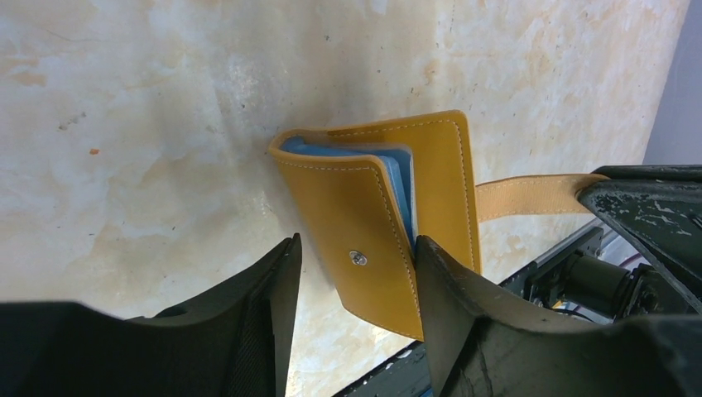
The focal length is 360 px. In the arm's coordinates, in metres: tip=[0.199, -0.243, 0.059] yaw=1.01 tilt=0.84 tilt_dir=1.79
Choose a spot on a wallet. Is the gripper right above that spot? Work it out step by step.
Wallet: at (378, 175)
Where the gripper would land: (356, 245)
Offset right in the picture ~ -0.007 m, ignoring height (the point only appears right of the landing spot because of the viewpoint)
Offset up in the picture ~ 0.035 m
Picture right, in the arm's axes = (cos(yaw), sin(yaw)) = (cos(1.01), sin(1.01)) = (0.532, 0.847)
Picture up, in the arm's axes = (-sin(yaw), cos(yaw)) = (-0.847, 0.532)
Move = offset right * picture right + offset up * picture up = -0.007 * (0.532, 0.847) + 0.035 * (-0.847, 0.532) = (-0.033, 0.013) m
Goal = tip + move = (0.199, -0.243) + (-0.033, 0.013) = (0.166, -0.230) m
Length of the move = sqrt((-0.033)**2 + 0.013**2) = 0.035 m
Lined up (within 0.02 m)? 0.035 >= 0.02, so no
